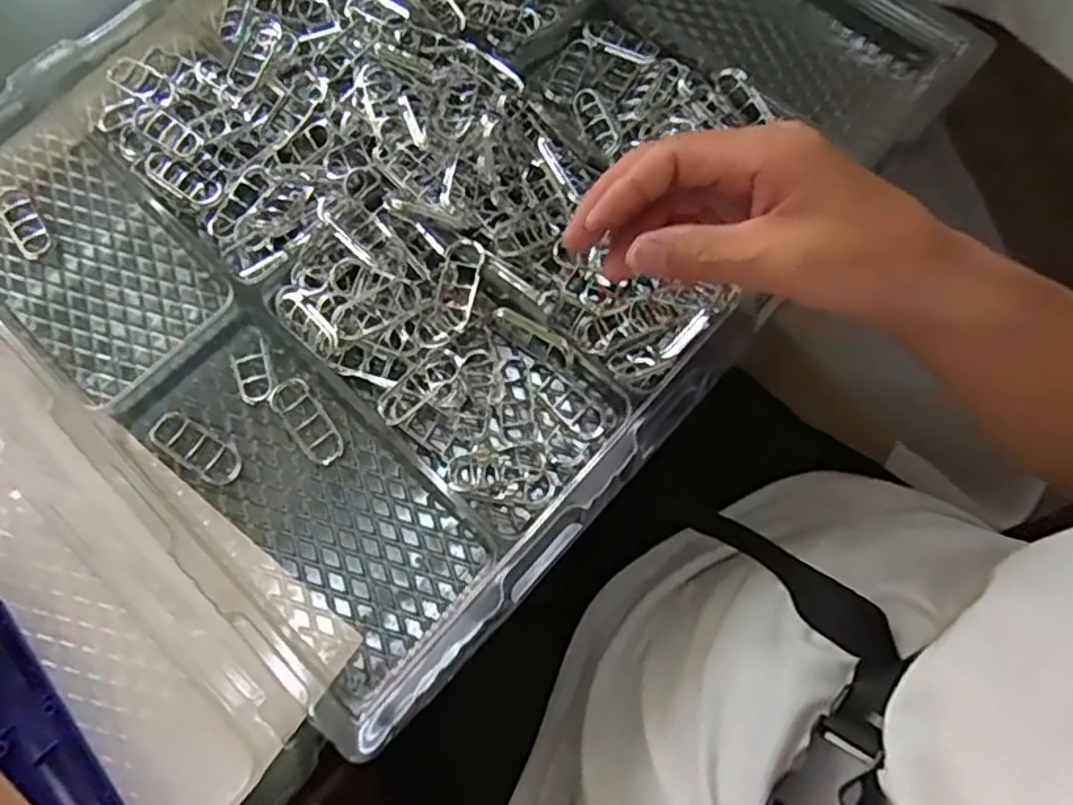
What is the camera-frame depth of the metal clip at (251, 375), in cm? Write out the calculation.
Edge pixels: (259, 335), (249, 406)
Actual span parallel to the image plane ≈ 4.0 cm
Span in pixels = √((259 - 249)² + (406 - 335)²) = 72 px
Focal length ≈ 730 px
Depth = focal length · actual span / span in pixels = 730 · 4.0 / 72 = 40.6 cm
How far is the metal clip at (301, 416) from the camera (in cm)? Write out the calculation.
Edge pixels: (279, 382), (335, 462)
Actual span parallel to the image plane ≈ 5.3 cm
Span in pixels = √((335 - 279)² + (462 - 382)²) = 98 px
Depth = focal length · actual span / span in pixels = 730 · 5.3 / 98 = 39.5 cm
